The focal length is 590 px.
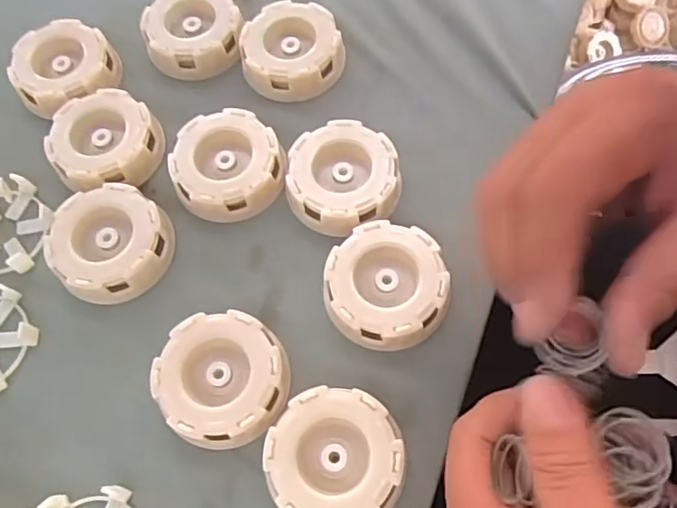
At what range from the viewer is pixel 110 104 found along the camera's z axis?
0.334m

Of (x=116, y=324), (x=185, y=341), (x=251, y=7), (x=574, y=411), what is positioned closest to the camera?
(x=574, y=411)

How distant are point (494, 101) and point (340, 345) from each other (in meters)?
0.170

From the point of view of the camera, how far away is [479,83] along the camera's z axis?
35.0 cm

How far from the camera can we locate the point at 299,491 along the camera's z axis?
250mm

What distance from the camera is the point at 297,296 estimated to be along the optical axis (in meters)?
0.306

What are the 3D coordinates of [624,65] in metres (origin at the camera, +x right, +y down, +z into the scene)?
(0.424, -0.279, 0.869)

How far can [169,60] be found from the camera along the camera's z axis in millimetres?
354

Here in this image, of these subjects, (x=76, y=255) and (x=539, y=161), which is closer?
(x=539, y=161)

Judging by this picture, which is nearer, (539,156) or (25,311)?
(539,156)

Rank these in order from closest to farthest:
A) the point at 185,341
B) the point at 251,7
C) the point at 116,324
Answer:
the point at 185,341 → the point at 116,324 → the point at 251,7

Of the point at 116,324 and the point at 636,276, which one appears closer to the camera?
the point at 636,276

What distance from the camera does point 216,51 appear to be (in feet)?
1.150

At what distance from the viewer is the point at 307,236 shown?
1.041 feet

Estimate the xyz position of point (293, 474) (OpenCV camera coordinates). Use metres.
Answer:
(-0.019, 0.095, 0.253)

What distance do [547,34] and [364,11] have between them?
0.377ft

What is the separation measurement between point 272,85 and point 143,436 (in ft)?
0.678

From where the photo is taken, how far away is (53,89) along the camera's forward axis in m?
0.338

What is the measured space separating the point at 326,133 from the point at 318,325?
0.104 m

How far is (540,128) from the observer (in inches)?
8.12

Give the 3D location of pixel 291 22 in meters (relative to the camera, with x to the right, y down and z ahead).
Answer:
(-0.028, -0.141, 0.357)

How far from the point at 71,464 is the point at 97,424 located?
2.0cm

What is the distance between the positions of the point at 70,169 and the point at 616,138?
26.7 centimetres
